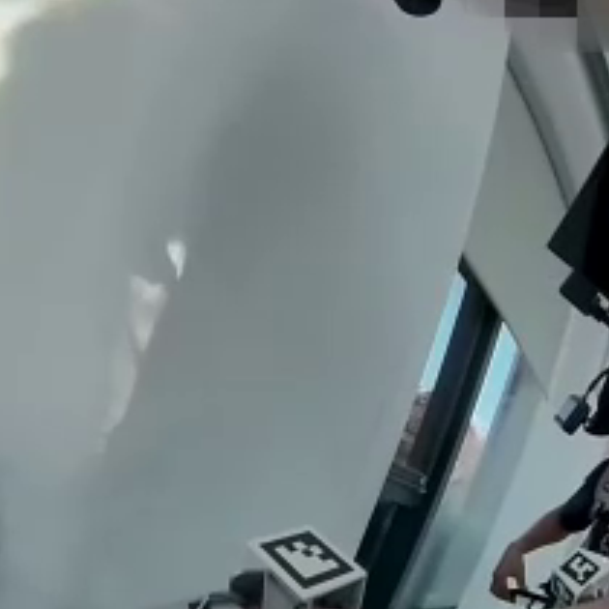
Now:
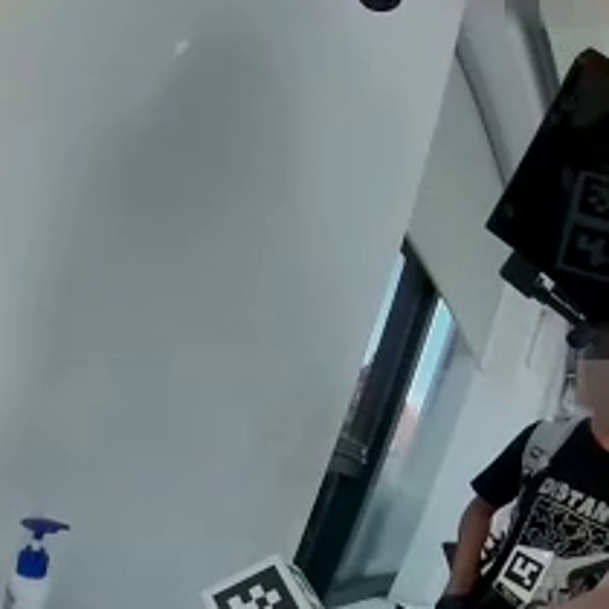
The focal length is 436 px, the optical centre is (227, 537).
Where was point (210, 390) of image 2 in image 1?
[253, 417]
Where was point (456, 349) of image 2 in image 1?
[522, 376]
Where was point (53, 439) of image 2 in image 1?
[90, 465]
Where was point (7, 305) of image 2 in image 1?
[44, 333]
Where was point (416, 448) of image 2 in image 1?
[479, 477]
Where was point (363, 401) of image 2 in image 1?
[423, 429]
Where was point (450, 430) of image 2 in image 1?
[515, 462]
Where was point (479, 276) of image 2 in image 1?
[543, 302]
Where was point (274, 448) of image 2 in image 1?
[321, 477]
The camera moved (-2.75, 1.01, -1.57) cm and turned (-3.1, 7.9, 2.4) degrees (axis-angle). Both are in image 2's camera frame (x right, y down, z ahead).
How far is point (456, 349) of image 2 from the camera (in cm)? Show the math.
In image 1: (522, 376)
Lens distortion: too large to triangulate
Estimated depth ≈ 191.4 cm
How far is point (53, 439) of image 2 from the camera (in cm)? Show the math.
In image 1: (90, 465)
Lens distortion: too large to triangulate
Estimated depth ≈ 44.8 cm
